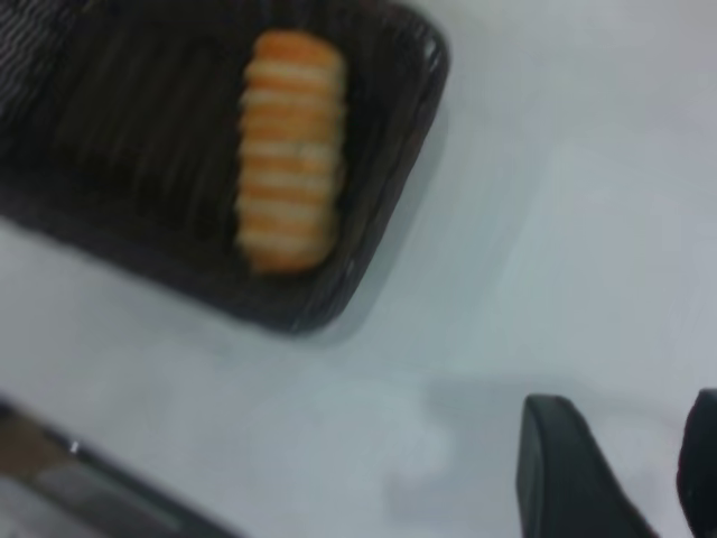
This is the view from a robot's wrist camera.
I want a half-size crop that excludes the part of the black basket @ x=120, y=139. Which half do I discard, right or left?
left
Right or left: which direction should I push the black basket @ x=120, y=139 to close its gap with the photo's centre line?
right
